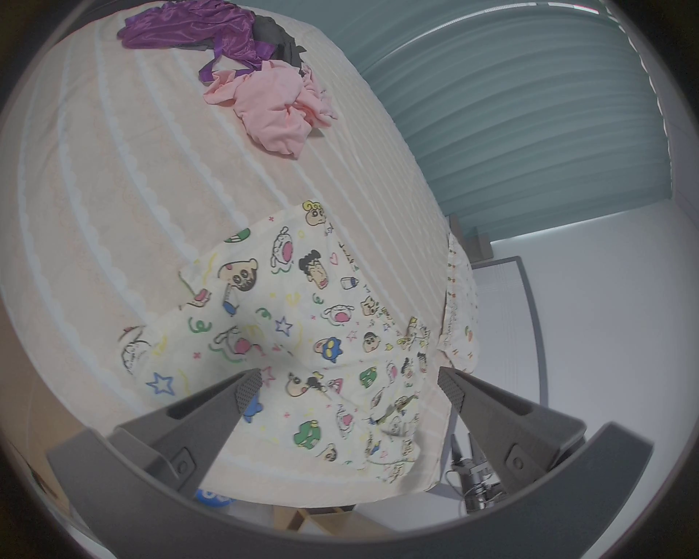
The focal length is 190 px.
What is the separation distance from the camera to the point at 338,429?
0.816 ft

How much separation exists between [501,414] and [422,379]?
1.559ft

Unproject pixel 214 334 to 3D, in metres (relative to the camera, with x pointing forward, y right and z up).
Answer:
(0.167, -0.139, -0.057)

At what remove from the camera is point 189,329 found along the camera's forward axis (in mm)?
145

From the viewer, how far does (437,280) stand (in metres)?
0.750

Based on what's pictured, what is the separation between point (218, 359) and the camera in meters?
0.162

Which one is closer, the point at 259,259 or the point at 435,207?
the point at 259,259

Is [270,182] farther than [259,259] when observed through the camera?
Yes

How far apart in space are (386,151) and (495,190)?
1112 mm

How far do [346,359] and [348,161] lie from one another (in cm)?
45.2

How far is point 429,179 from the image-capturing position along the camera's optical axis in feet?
4.240

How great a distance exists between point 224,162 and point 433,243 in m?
0.838

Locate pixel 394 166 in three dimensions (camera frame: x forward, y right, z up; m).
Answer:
(0.663, 0.182, 0.446)

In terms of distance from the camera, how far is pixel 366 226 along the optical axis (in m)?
0.427

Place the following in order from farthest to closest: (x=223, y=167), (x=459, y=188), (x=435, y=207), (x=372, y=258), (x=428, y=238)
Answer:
(x=459, y=188), (x=435, y=207), (x=428, y=238), (x=372, y=258), (x=223, y=167)

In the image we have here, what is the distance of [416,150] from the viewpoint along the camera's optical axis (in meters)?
1.165

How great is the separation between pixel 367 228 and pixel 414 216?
375mm

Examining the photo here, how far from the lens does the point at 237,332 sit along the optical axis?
18.6 centimetres

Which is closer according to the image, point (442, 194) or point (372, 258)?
point (372, 258)

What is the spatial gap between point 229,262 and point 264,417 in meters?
0.188

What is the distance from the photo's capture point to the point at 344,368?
300 millimetres

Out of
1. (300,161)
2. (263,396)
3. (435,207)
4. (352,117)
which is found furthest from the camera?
(435,207)

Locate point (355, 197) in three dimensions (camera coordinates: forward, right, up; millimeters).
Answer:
(415, 18, 192)
